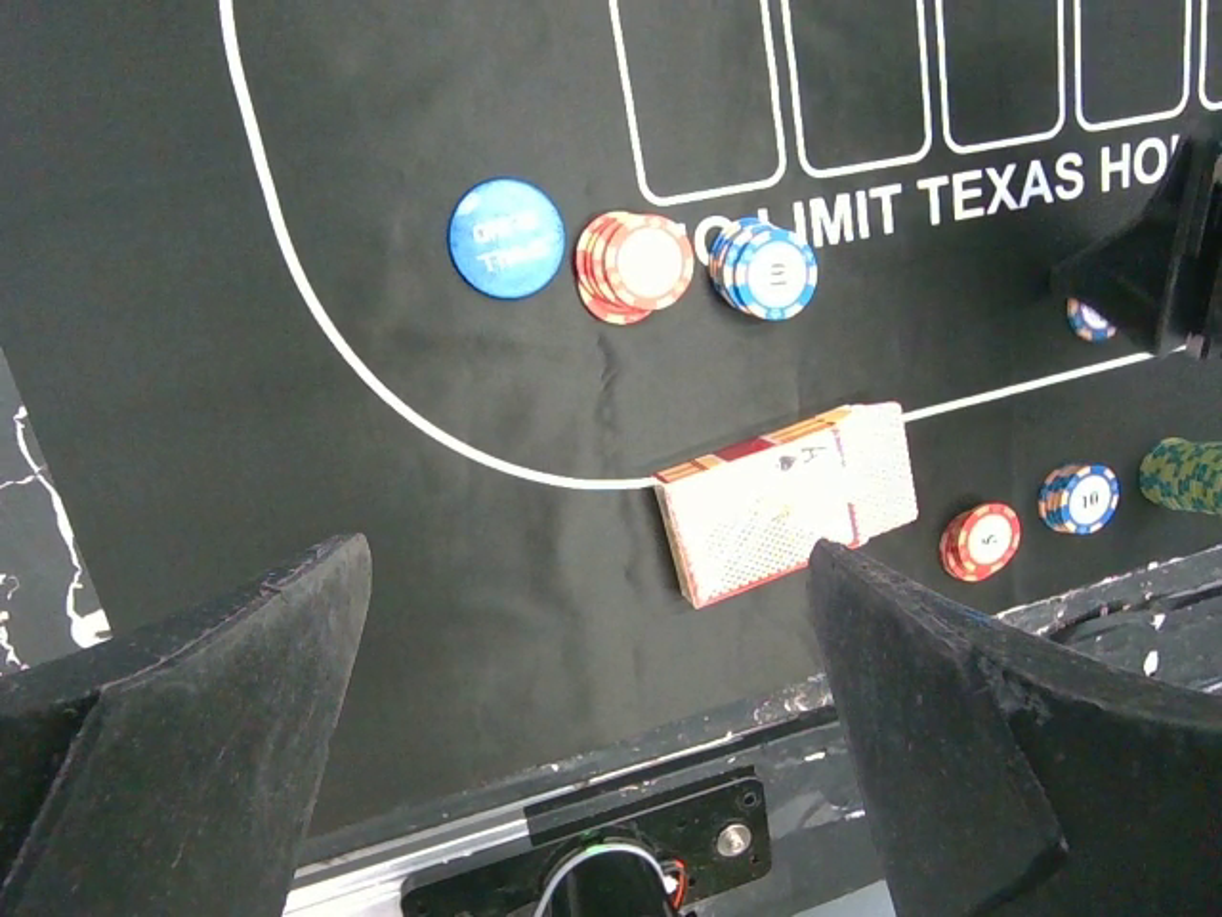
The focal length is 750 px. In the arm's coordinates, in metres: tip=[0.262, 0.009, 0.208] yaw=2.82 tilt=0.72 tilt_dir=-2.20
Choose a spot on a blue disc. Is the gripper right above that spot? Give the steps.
Blue disc: at (506, 228)
Going straight down, the gripper lands at: (478, 424)
Offset right in the image ≈ 0.012 m
Offset up in the image ≈ 0.083 m
Image right, in the arm's axes = (cos(yaw), sin(yaw)) = (cos(2.82), sin(2.82)) = (-0.949, 0.316)
Image up, in the arm's axes = (-sin(yaw), cos(yaw)) = (-0.316, -0.949)
Move = offset right * image right + offset up * image up = 0.012 * (-0.949, 0.316) + 0.083 * (-0.316, -0.949) = (-0.038, -0.075) m
New position = tip + move = (0.262, 0.009) + (-0.038, -0.075) = (0.224, -0.066) m
Length of the move = sqrt((-0.038)^2 + (-0.075)^2) = 0.084 m
Lined up (within 0.02 m)? 0.084 >= 0.02, so no
